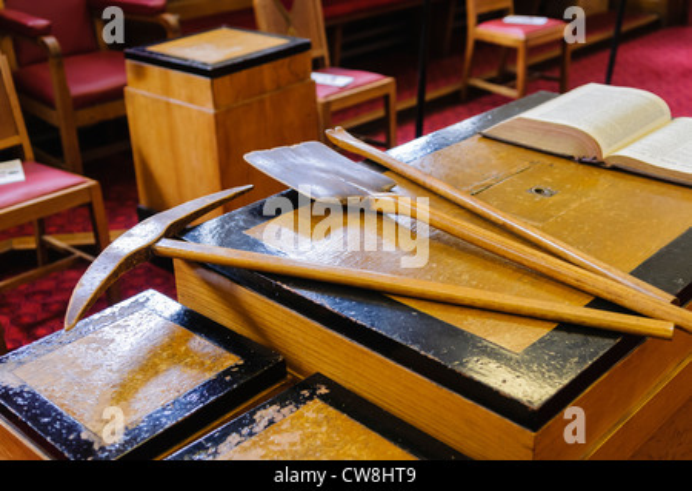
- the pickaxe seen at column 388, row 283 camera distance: 133cm
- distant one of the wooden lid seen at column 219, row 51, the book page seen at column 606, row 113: The wooden lid
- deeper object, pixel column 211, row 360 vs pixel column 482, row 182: Pixel column 482, row 182
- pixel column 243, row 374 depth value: 134cm
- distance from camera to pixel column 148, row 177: 250cm
